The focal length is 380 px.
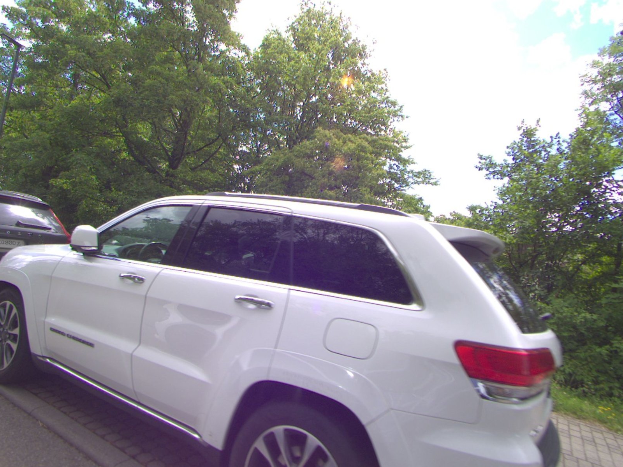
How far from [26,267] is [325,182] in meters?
6.30

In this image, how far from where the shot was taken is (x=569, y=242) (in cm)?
712

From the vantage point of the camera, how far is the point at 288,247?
6.55ft

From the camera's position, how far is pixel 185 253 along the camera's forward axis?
2.39 metres

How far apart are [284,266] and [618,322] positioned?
6.48 m

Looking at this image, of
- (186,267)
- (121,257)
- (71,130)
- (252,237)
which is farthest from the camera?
(71,130)

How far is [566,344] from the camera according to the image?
20.4ft

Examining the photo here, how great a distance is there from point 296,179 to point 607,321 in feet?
26.9

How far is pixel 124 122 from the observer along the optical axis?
43.5 feet

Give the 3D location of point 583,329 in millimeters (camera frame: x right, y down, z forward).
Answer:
(4794, 1630, 6726)

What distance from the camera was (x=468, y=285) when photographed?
5.16ft

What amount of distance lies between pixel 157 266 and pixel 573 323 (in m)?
6.71

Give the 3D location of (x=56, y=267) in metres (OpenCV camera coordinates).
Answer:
(-1.92, 0.25, 2.89)

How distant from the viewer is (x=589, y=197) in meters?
7.21

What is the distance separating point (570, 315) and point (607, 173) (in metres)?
3.11

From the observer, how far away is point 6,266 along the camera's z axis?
3.24m

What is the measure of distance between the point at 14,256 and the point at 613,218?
10220 mm

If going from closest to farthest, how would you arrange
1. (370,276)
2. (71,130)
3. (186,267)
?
(370,276) < (186,267) < (71,130)

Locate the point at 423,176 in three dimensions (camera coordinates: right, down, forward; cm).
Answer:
(356, -175, 1229)

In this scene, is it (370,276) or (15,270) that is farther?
(15,270)

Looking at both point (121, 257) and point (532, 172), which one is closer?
point (121, 257)

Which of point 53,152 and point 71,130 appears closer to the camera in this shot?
point 53,152

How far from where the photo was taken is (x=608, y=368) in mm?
5802
